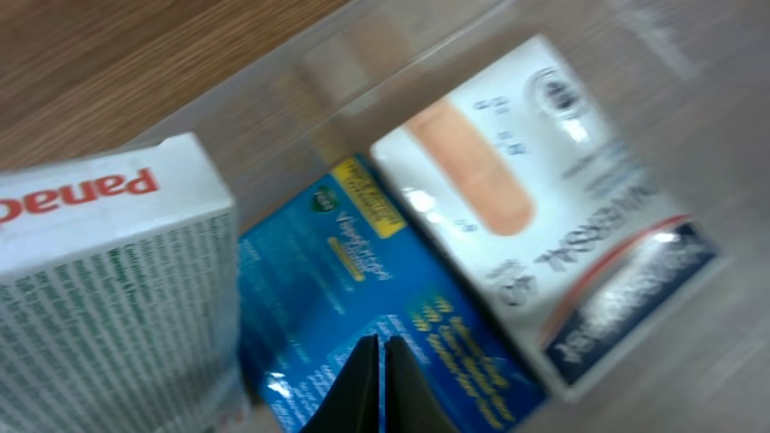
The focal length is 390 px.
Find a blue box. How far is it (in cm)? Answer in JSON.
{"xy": [343, 280], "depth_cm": 13.5}
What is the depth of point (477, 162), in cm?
13.3
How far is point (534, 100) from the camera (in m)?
0.14
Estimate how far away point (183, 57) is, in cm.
19.1
